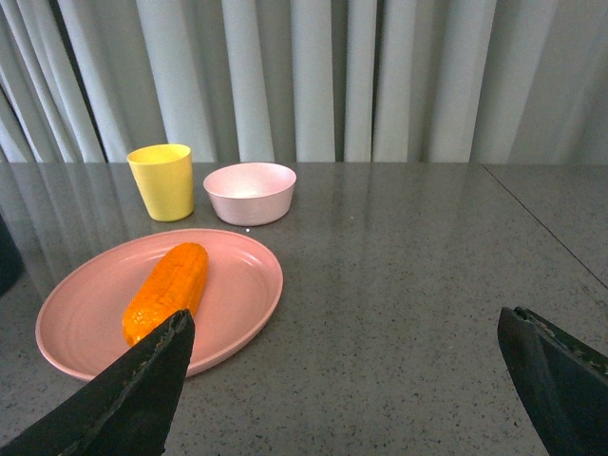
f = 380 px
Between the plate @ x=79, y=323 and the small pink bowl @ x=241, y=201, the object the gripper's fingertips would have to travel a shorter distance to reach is the plate.
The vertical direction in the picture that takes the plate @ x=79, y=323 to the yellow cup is up.
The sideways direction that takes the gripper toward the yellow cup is left.
